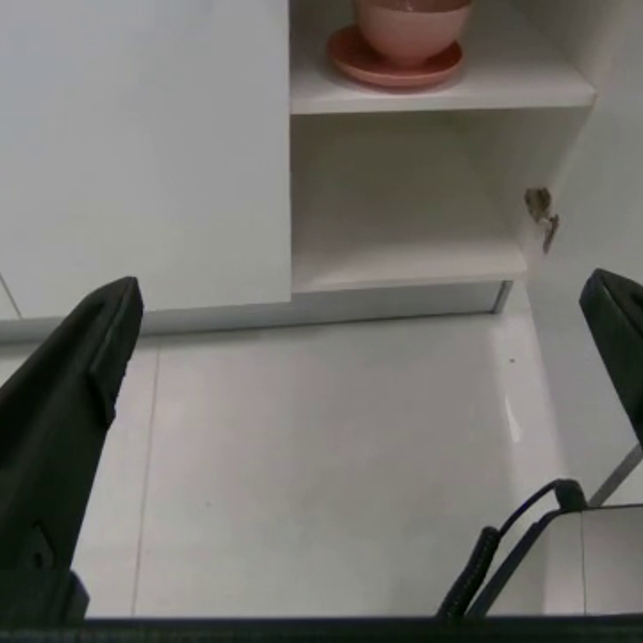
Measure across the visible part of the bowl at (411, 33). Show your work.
Real span ≈ 11.5 cm
Endpoints: (361, 33), (459, 33)
Apparent span = 459 - 361 = 98 px
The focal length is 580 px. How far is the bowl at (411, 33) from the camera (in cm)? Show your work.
Depth = focal length * real span / apparent span = 580 * 11.5 / 98 = 68.1 cm
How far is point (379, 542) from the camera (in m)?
0.724
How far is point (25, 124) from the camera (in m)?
0.601
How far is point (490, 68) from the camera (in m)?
0.714
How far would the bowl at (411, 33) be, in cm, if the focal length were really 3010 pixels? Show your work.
Depth = focal length * real span / apparent span = 3010 * 11.5 / 98 = 353.2 cm
